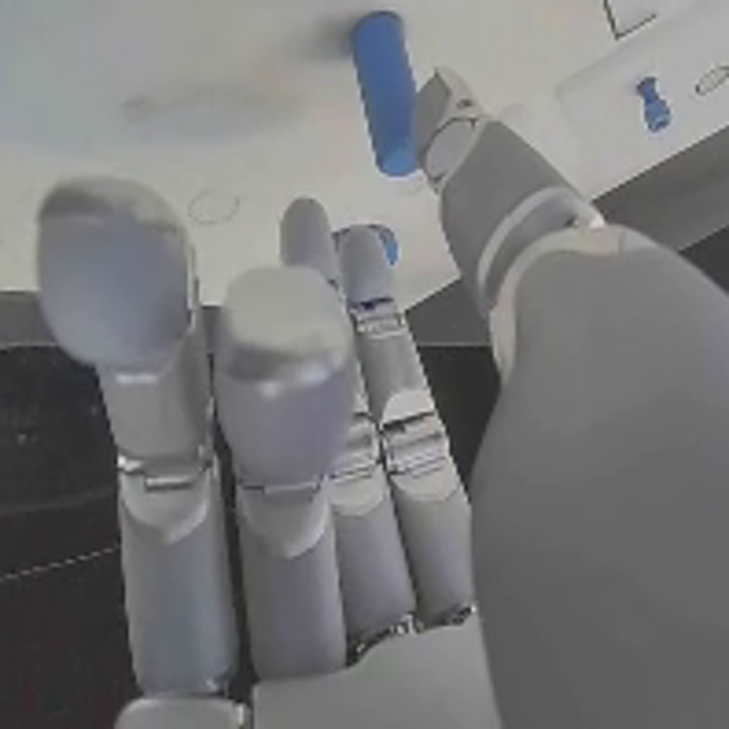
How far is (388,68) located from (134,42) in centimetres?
7.5

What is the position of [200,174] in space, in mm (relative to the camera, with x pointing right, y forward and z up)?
(-68, 193, 59)

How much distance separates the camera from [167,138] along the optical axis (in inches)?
6.63

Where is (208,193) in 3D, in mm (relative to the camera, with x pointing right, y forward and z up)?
(-68, 207, 56)

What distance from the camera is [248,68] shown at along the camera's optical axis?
151 millimetres

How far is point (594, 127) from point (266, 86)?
0.17 meters

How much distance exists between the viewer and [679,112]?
0.781 feet

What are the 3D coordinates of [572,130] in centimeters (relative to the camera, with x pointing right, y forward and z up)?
(10.6, 23.3, 10.0)

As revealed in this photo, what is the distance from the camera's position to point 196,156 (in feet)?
0.60

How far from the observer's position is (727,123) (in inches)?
10.52

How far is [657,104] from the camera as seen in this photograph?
0.19m

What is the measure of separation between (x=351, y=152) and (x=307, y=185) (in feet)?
0.09

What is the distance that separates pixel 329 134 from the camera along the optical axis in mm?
195

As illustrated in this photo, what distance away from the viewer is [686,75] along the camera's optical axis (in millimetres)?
203

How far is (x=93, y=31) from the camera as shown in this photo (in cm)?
12.0
